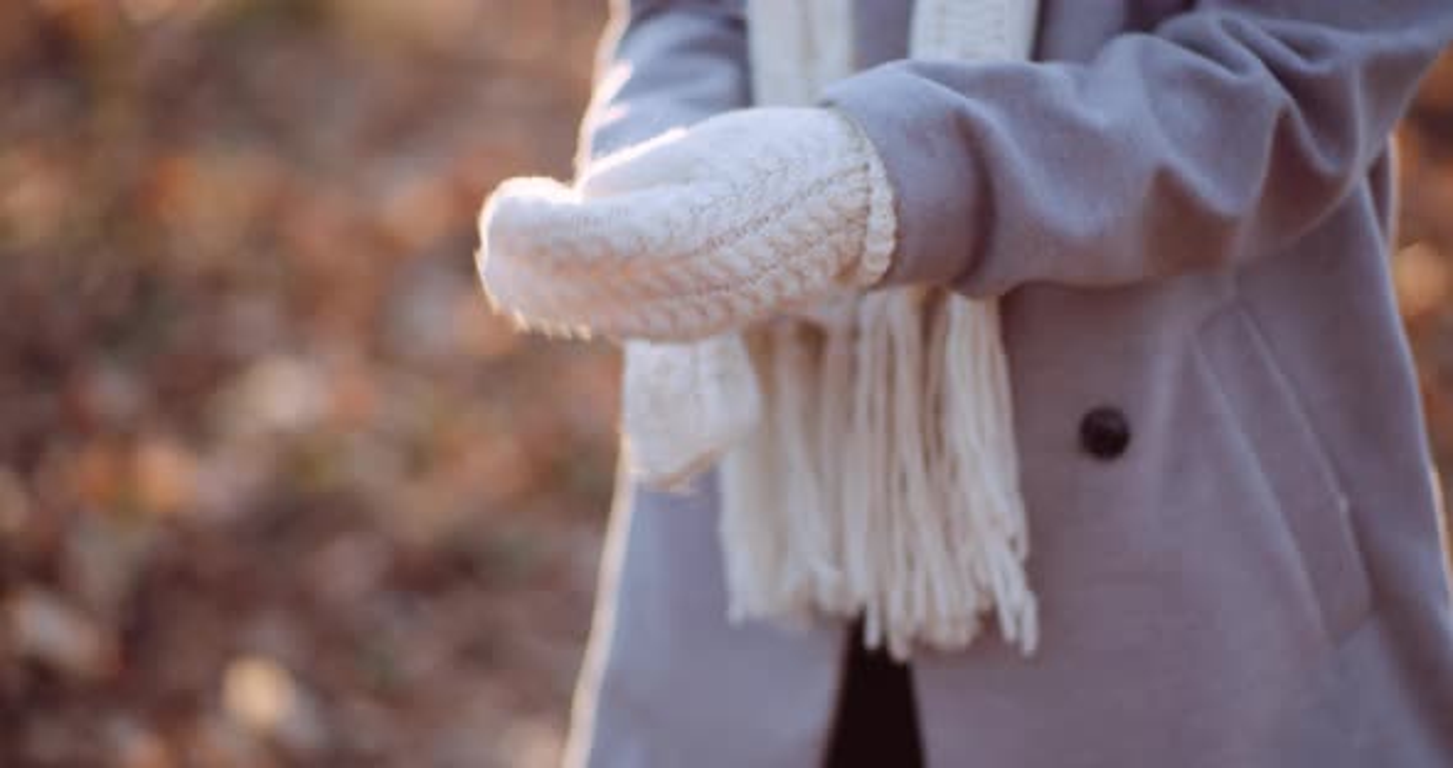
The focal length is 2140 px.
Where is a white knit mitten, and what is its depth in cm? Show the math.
Position in the image: (693, 227)
Endpoints: (481, 272), (890, 188)
Size in pixels = sqrt((890 - 481)^2 + (272 - 188)^2) = 418 px
True size ≈ 20.0 cm
Depth = focal length * true size / size in pixels = 2140 * 20.0 / 418 = 102.4 cm
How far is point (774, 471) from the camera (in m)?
1.229
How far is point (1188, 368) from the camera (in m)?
1.147
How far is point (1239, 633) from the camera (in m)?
1.152
